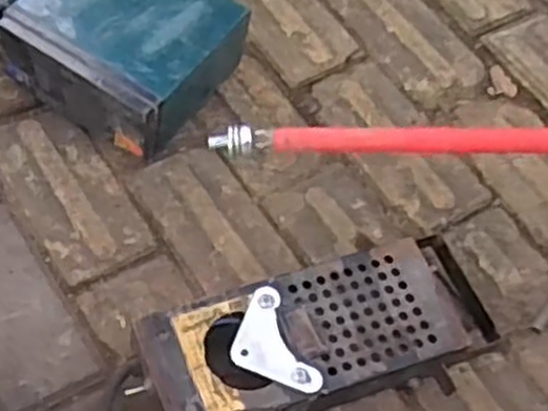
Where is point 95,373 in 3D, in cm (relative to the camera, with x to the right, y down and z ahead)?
(-14.6, 13.7, 64.4)

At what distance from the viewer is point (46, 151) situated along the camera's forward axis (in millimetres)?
745

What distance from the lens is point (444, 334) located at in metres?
0.662

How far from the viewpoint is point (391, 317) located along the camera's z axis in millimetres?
660

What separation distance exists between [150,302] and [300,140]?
49.0 centimetres

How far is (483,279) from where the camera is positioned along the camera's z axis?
76.1cm

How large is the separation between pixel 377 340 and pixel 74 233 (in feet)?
0.910

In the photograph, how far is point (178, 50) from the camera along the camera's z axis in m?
0.740

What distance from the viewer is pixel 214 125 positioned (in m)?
0.804

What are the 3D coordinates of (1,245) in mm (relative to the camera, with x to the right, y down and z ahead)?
(-240, 34, 691)

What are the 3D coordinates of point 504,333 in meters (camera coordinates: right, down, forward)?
(0.197, 0.113, 0.738)

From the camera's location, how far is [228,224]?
74.1 cm

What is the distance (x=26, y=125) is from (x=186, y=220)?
180 millimetres

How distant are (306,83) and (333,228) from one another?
171mm

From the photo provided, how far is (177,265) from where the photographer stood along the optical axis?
714 millimetres

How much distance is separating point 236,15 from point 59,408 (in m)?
0.392

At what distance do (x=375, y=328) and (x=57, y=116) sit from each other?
1.188 feet

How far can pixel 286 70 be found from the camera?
2.802 feet
